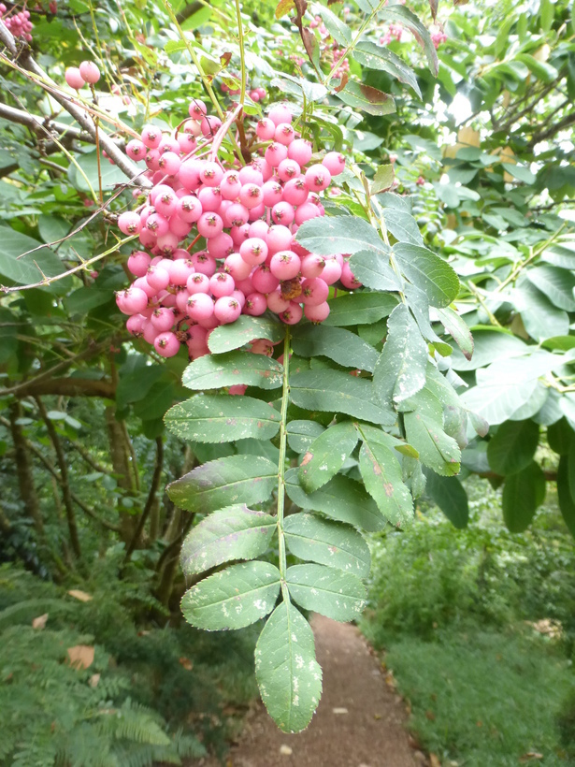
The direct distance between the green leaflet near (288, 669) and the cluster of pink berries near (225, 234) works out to 151 mm.
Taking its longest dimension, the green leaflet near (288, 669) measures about 36 mm.
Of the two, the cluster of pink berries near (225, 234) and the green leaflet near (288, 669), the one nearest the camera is the green leaflet.
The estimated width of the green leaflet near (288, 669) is 18 mm.
